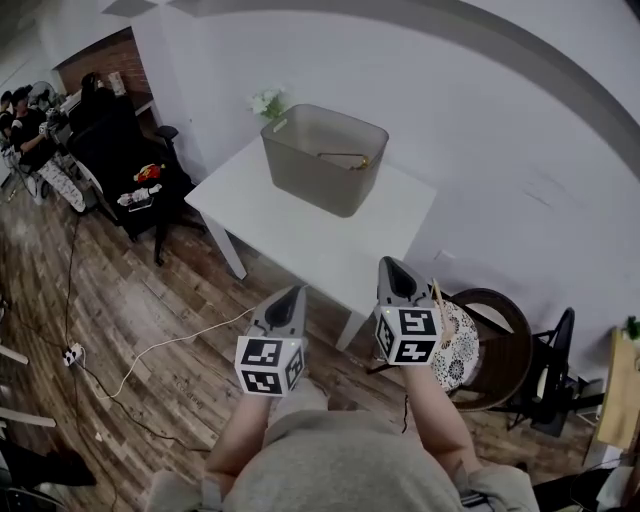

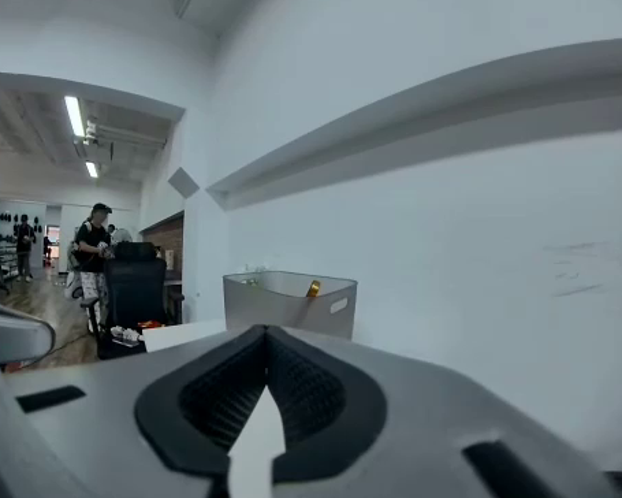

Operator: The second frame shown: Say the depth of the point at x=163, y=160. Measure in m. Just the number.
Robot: 2.67
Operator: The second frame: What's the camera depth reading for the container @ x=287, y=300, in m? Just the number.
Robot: 0.41
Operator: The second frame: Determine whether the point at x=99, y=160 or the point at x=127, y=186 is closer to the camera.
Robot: point at x=99, y=160
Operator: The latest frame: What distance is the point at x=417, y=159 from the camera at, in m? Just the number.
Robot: 0.59
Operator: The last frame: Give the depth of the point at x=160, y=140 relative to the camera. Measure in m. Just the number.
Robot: 2.57
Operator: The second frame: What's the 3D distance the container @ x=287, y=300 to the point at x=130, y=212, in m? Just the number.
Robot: 7.03
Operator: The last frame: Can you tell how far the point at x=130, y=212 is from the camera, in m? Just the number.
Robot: 4.71
